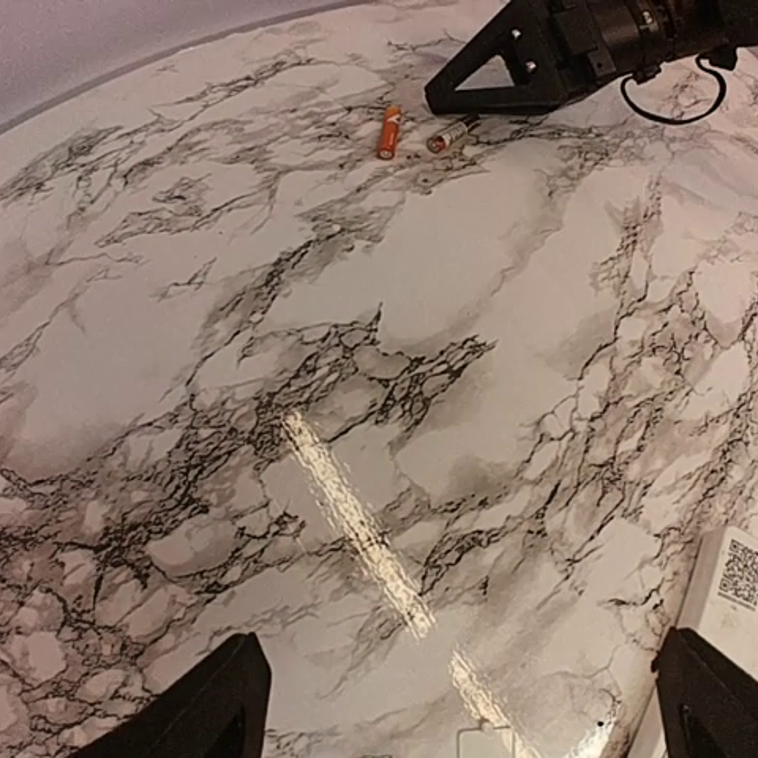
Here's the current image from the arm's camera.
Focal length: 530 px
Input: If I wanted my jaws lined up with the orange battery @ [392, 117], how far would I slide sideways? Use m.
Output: 0.042 m left.
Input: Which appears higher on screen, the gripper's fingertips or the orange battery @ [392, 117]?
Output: The orange battery @ [392, 117].
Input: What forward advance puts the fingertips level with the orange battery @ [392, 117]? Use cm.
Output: 27.6 cm.
